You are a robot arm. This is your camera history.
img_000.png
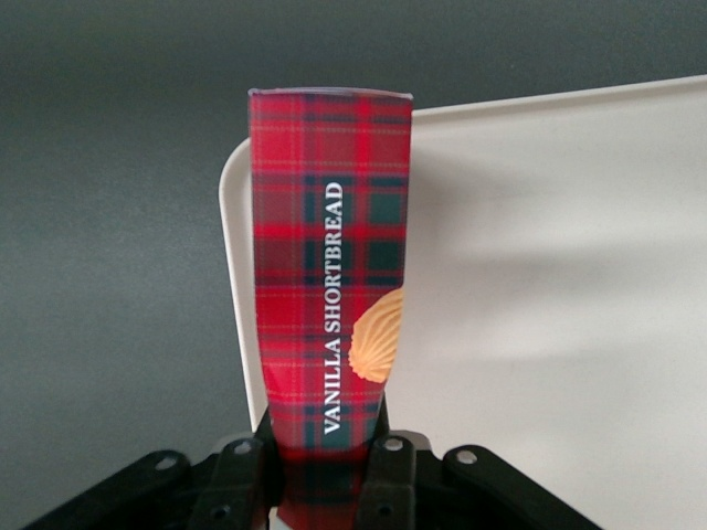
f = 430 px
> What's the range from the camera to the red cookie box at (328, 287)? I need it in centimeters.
11.7
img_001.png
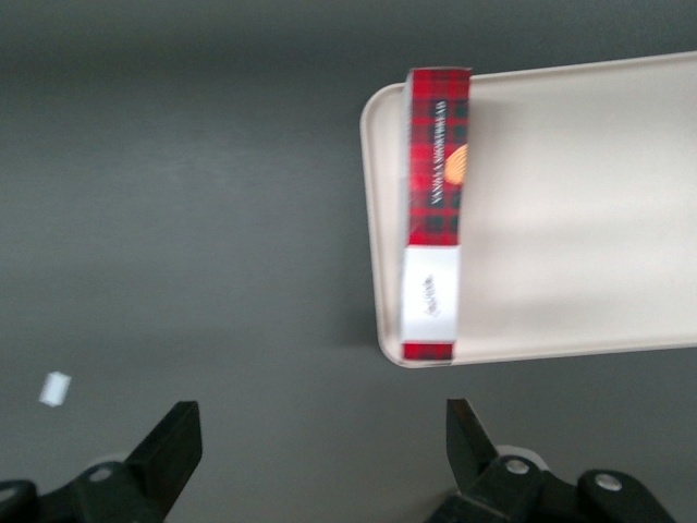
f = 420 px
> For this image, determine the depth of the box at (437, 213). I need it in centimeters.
30.2
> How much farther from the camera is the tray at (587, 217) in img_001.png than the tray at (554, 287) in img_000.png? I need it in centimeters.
16.0
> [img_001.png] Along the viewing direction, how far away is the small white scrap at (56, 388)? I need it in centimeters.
45.5
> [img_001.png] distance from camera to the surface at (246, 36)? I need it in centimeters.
37.8
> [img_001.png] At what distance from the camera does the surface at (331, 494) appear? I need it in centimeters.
46.8
